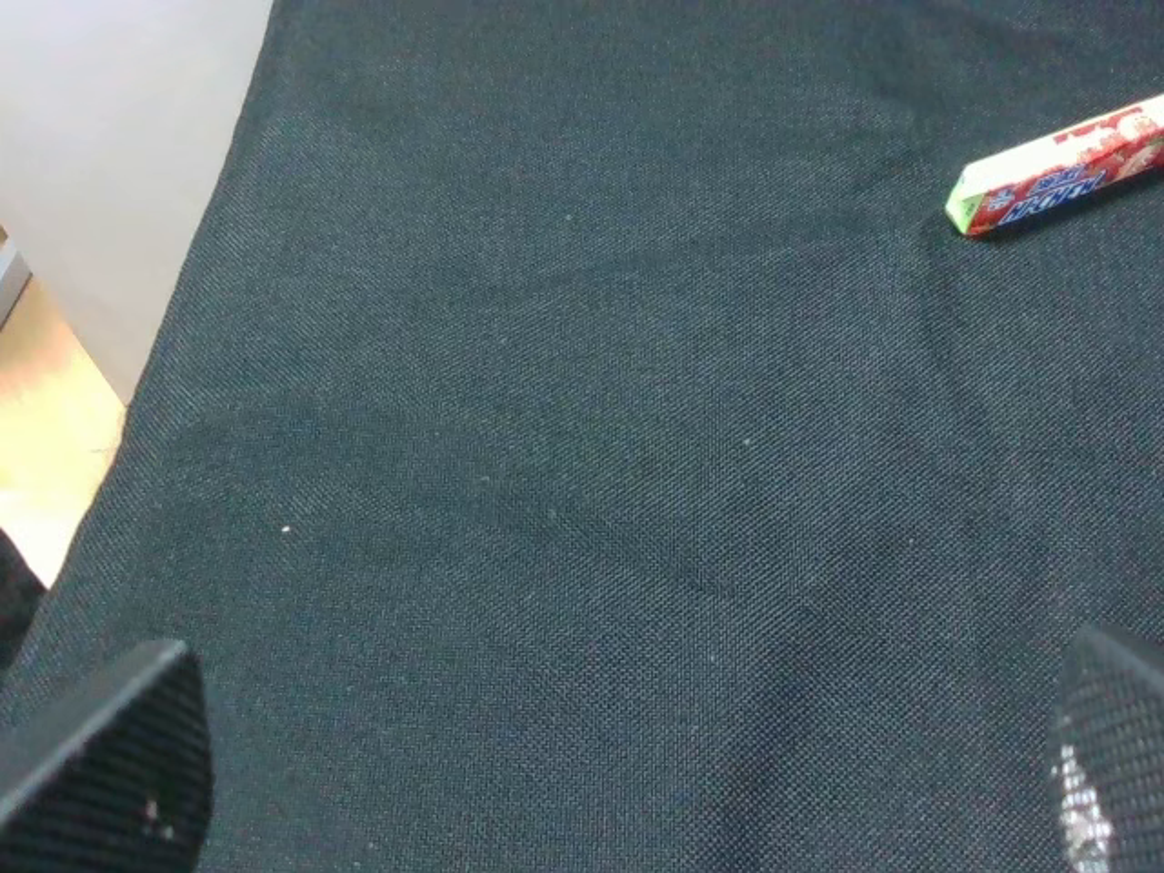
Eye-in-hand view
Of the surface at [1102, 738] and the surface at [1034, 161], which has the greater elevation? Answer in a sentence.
It's the surface at [1102, 738].
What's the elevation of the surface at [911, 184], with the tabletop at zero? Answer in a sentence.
Its height is 0 millimeters.
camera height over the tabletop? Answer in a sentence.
It's 358 millimeters up.
